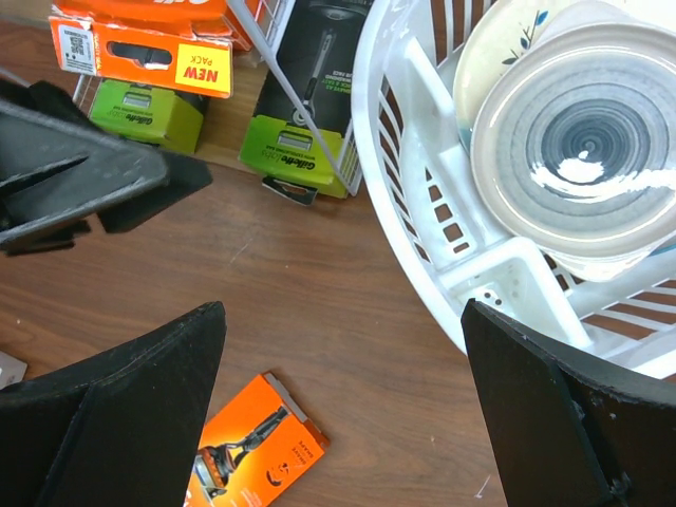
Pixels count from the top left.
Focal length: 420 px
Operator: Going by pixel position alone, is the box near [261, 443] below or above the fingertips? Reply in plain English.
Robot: The box near [261, 443] appears below the fingertips in the 2D image.
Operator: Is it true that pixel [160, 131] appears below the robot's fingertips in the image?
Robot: No.
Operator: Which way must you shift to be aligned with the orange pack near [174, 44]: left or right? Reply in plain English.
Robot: To reach the orange pack near [174, 44], the hand has to go left.
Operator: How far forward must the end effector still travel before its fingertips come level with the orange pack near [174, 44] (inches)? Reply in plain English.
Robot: The axial distance from the jaws to the orange pack near [174, 44] is 4.4 in.
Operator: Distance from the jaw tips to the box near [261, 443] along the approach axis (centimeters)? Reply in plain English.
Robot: The box near [261, 443] lies ahead of the gripper tips, along the gripper axis, by 4.0 cm.
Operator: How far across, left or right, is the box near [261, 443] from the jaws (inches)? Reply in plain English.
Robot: The horizontal offset in the image from the tool tip to the box near [261, 443] is 3.2 in to the left.
